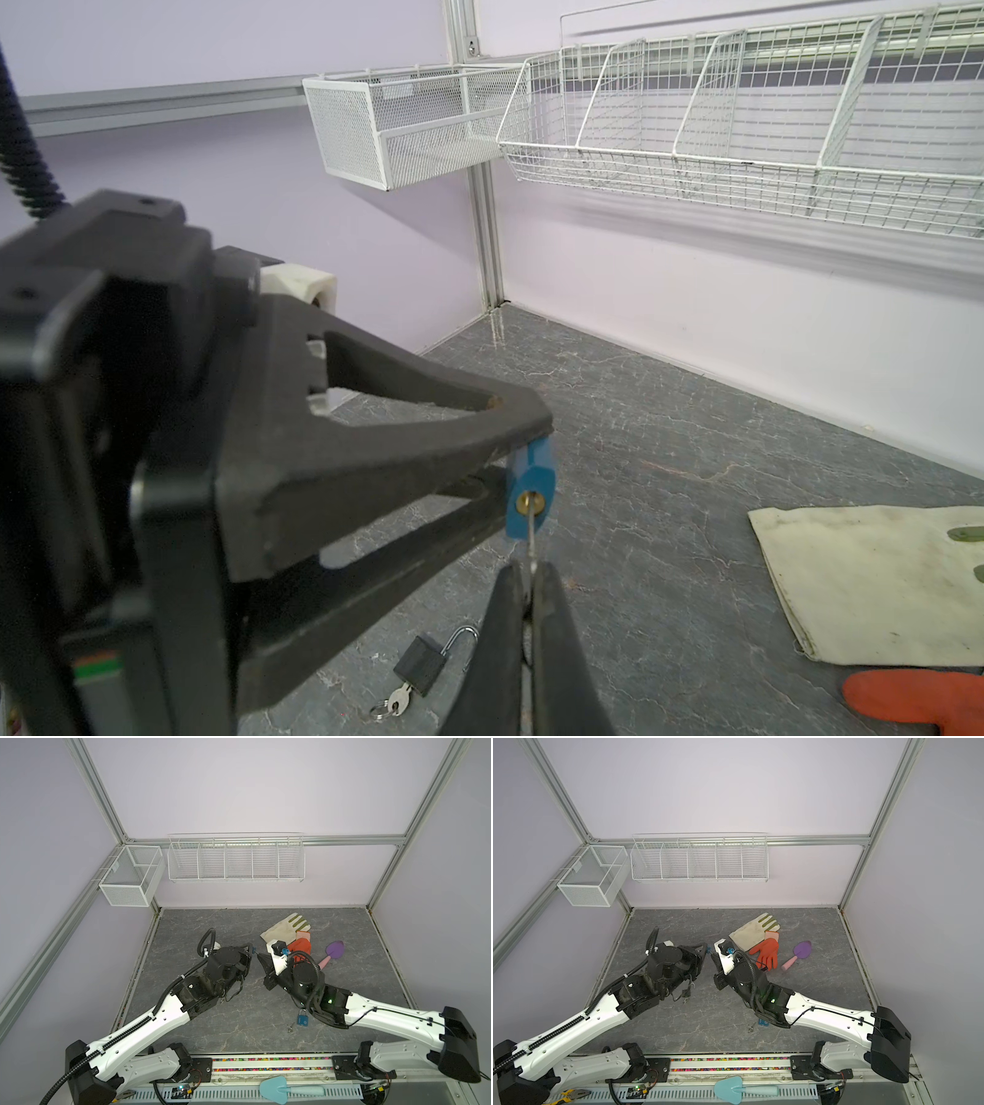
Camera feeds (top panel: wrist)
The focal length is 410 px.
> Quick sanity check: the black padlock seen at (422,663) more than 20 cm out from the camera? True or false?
true
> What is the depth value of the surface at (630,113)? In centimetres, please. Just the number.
51.8
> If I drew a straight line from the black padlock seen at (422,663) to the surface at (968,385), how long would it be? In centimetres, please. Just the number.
61.1
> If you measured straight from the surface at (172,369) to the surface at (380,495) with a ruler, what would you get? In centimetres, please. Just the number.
3.9
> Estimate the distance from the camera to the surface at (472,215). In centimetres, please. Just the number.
79.3
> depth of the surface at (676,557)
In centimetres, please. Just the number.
39.2
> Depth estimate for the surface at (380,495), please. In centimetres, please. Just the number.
8.1
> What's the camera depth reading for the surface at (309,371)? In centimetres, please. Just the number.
9.0
